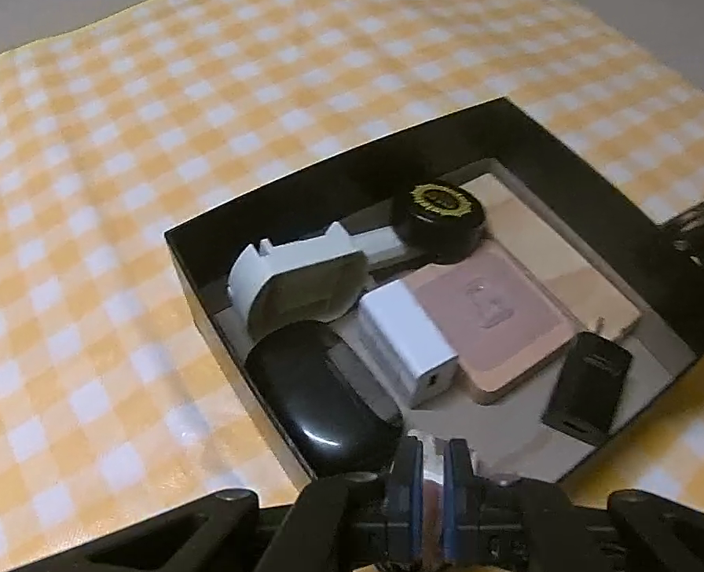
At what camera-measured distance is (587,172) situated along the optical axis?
27.3 centimetres

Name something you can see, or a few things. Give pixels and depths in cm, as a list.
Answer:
- small black adapter (589, 386): 24.3 cm

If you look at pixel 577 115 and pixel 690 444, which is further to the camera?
pixel 577 115

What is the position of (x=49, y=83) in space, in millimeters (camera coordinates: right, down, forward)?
(-253, -166, 416)

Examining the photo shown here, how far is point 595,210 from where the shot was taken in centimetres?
28.1

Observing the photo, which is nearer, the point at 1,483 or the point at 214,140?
the point at 1,483

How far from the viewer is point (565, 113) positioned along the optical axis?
409 millimetres

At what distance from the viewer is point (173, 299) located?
0.301 m

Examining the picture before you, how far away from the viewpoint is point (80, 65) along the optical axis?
1.431ft

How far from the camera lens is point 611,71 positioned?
0.454m

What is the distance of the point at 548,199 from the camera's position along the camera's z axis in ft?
1.014

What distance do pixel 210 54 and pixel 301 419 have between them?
1.093 feet

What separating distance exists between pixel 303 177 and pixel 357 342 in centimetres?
8.2

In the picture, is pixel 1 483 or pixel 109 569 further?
pixel 1 483

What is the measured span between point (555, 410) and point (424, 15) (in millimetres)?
379

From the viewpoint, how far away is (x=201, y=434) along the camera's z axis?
25.5cm

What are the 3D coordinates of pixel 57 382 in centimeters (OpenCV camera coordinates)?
(-15.1, 4.6, 26.9)

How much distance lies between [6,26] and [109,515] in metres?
0.524
